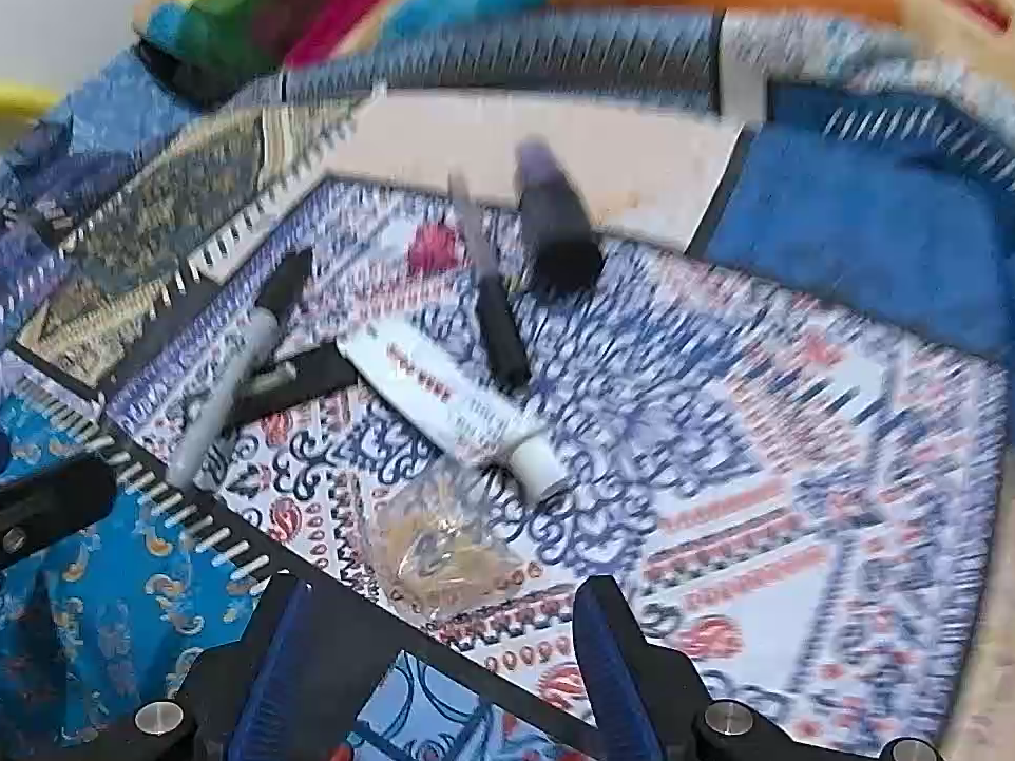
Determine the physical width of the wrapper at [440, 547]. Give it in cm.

3.7 centimeters

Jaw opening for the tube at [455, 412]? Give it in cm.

2.5 centimeters

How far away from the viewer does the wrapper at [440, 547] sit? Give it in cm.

18.7 centimeters

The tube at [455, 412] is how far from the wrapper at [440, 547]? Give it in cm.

4.3 centimeters

